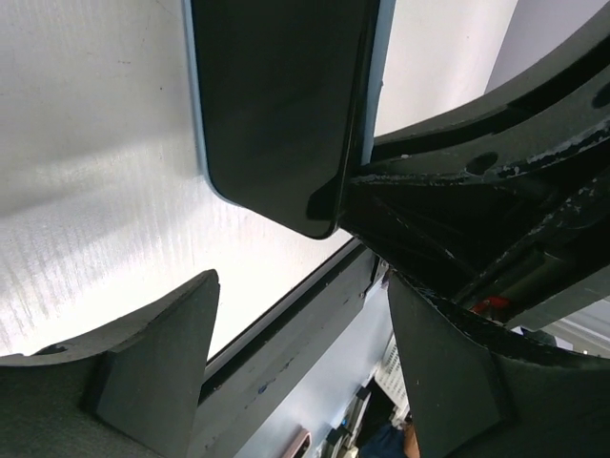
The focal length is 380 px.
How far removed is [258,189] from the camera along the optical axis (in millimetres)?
159

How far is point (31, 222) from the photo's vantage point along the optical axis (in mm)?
120

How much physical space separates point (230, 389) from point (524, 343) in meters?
0.26

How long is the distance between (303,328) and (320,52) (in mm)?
299

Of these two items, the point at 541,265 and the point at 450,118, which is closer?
the point at 541,265

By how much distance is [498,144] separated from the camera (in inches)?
4.16

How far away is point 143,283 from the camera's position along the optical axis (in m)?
0.17

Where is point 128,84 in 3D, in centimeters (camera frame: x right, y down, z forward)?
(-6.1, -5.1, 12.7)

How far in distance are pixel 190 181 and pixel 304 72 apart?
79mm

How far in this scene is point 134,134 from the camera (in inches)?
5.39

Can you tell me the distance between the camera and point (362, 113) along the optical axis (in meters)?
0.12

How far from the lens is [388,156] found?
5.73 inches

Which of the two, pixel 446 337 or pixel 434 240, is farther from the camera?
pixel 434 240

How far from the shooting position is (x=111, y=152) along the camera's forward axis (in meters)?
0.13

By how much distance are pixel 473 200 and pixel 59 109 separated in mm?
133

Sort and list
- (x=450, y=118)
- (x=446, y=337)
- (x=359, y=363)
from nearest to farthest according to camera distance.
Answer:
(x=446, y=337) < (x=450, y=118) < (x=359, y=363)

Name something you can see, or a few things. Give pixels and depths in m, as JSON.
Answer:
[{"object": "dark phone", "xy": [277, 106], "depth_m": 0.130}]

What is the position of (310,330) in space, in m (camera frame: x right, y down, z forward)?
(0.003, 0.099, 0.390)
